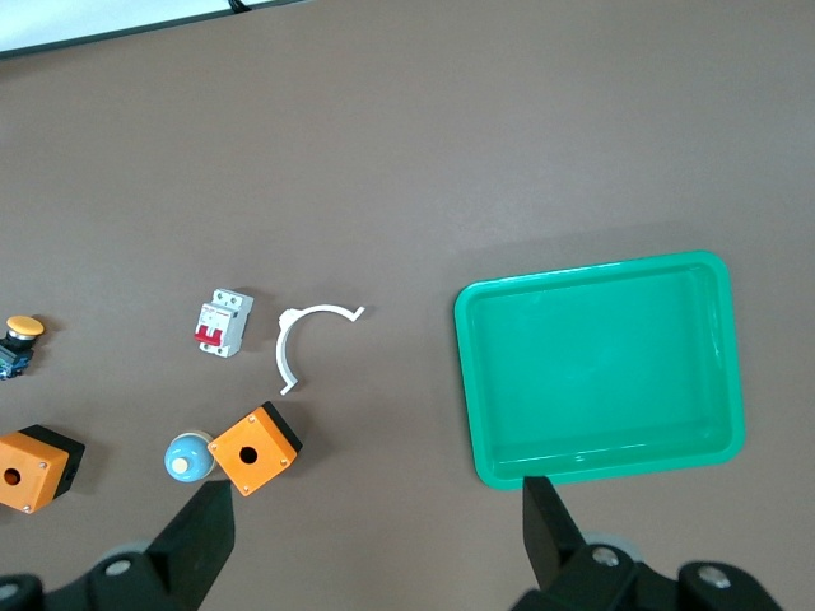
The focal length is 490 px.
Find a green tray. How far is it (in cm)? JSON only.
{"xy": [601, 368], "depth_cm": 62.5}
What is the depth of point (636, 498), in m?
0.638
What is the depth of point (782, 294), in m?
0.610
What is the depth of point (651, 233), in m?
0.610
